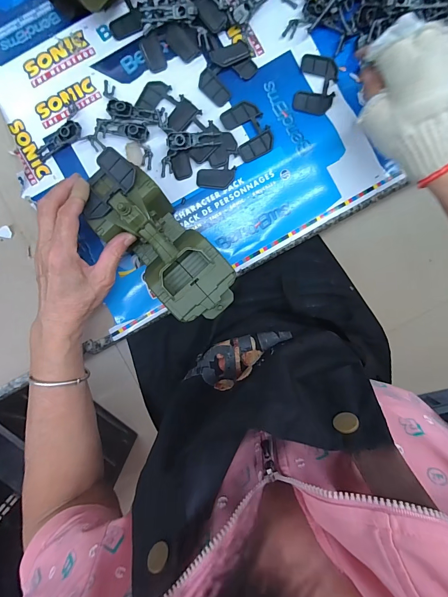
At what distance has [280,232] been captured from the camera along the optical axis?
382 millimetres

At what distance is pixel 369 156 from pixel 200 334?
35.1 centimetres

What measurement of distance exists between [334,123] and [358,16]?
4.36 inches

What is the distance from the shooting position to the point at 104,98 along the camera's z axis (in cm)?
35.3

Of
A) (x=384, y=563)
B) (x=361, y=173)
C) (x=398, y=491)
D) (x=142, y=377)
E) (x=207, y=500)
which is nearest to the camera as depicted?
(x=384, y=563)

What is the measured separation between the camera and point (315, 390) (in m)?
0.245

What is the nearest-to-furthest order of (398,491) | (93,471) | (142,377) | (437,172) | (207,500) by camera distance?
(398,491) < (207,500) < (437,172) < (93,471) < (142,377)

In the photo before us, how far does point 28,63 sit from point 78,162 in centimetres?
13.1

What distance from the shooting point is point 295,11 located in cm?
34.8

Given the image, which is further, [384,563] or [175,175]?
[175,175]

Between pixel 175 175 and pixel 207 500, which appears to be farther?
pixel 175 175

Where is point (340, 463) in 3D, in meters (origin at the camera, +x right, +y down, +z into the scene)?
(0.077, 0.107, 0.220)

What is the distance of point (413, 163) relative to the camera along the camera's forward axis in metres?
0.290

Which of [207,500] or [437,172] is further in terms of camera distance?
[437,172]

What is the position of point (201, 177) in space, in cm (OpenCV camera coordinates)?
(-2.9, -15.1, 37.0)

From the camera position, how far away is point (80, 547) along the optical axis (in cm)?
24.6

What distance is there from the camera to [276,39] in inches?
13.89

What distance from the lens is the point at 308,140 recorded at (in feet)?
1.207

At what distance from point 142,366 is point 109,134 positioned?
14.33 inches

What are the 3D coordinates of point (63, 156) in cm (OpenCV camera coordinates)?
(-19.7, -17.7, 36.4)

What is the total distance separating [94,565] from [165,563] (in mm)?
63

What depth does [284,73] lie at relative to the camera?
361 millimetres

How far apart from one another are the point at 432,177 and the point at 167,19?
0.333 metres
